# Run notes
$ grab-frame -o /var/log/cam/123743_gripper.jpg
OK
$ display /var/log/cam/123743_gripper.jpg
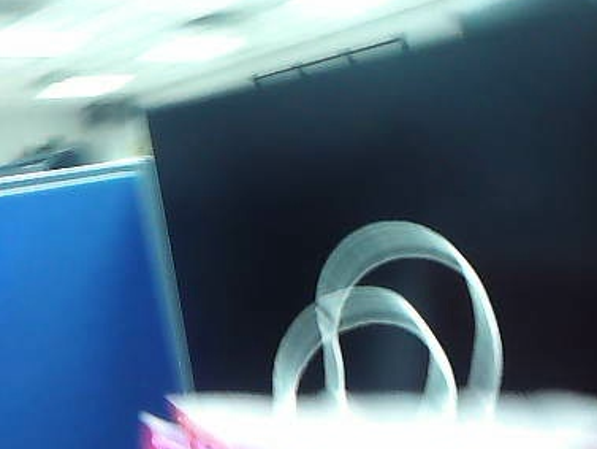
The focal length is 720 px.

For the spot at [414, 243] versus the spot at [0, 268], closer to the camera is the spot at [414, 243].
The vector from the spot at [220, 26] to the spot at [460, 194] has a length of 551.7 cm.
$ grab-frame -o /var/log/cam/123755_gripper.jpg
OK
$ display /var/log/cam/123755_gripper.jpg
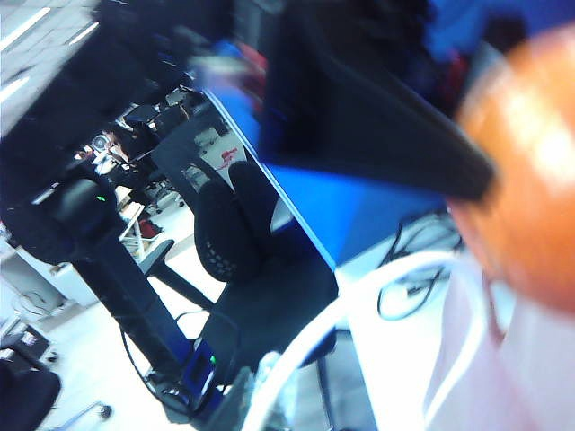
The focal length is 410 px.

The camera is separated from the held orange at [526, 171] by 9.6 cm.
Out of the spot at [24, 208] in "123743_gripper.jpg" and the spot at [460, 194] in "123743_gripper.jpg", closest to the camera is the spot at [460, 194] in "123743_gripper.jpg".
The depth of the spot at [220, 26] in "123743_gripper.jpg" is 579.5 cm.
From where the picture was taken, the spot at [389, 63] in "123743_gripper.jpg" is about 57.4 cm away.
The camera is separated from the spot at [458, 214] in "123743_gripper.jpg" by 56.4 cm.
